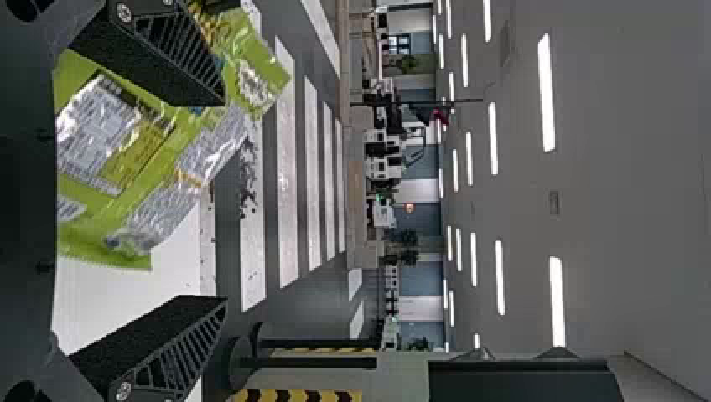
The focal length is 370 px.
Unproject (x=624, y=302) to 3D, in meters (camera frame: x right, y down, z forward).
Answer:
(1.965, 0.770, 2.693)

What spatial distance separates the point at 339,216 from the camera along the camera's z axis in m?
6.052

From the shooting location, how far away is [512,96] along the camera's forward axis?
5.245m

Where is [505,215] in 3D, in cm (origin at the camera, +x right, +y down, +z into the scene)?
(231.6, 25.5, 583.7)

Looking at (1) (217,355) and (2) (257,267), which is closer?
(1) (217,355)

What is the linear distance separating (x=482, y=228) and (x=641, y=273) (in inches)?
200.86

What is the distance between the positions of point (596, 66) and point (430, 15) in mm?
12542

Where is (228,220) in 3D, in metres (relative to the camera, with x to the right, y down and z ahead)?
(-0.829, 0.131, 2.279)

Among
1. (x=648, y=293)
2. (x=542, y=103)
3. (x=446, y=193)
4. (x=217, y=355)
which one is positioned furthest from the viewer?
(x=446, y=193)

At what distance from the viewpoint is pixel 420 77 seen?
47.264 feet

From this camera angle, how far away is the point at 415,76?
47.360 feet

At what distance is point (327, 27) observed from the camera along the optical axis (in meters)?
5.620

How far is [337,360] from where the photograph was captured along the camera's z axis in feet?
7.175

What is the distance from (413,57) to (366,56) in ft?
15.722

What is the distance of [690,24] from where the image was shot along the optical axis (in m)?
2.051

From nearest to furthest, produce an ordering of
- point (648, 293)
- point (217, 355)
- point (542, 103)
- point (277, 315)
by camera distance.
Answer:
1. point (217, 355)
2. point (648, 293)
3. point (277, 315)
4. point (542, 103)

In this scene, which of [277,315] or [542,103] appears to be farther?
[542,103]

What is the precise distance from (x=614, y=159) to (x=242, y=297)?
2923 millimetres

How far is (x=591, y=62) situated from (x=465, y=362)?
9.376 ft

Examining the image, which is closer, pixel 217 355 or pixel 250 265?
pixel 217 355

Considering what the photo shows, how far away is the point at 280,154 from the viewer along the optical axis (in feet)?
10.829

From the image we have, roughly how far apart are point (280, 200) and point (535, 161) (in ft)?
10.198

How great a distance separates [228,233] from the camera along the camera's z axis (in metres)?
2.272
